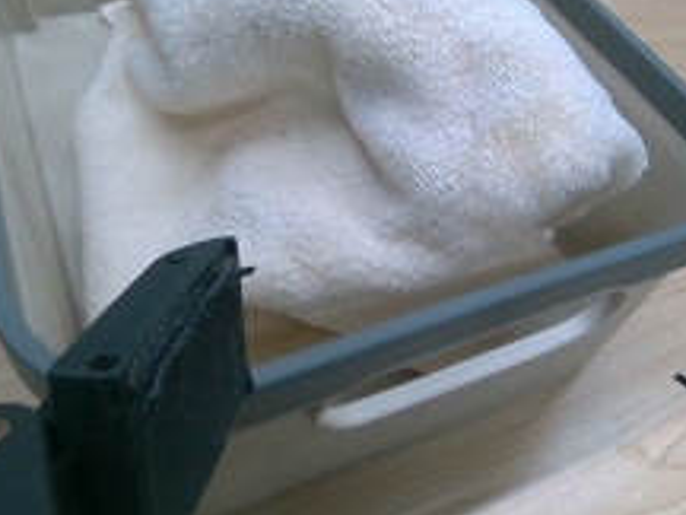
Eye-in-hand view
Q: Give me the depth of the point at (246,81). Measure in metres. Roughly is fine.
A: 0.19 m, roughly.
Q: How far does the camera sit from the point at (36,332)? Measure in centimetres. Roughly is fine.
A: About 13 cm.
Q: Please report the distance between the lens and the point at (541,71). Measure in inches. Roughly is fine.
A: I'd say 6 in.
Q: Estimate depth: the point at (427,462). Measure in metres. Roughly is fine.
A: About 0.22 m.
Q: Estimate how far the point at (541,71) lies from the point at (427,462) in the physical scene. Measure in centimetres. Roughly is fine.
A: ~12 cm
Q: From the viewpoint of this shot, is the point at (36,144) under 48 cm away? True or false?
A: True
